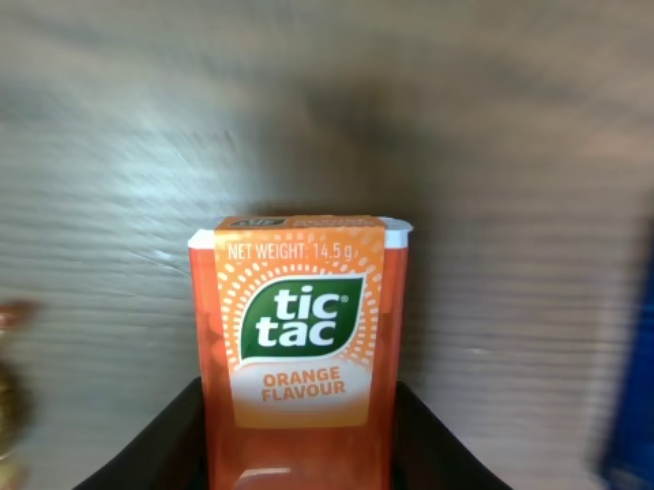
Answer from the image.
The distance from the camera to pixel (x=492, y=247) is 5in.
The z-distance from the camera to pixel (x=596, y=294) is 5in.
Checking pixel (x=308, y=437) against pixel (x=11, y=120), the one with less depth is pixel (x=308, y=437).
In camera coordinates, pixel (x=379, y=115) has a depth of 4in.
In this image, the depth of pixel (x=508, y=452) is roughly 5in.
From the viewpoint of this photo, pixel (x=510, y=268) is 5in away.
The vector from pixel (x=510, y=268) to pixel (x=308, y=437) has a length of 3in.
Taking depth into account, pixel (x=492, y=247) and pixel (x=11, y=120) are 5in apart.
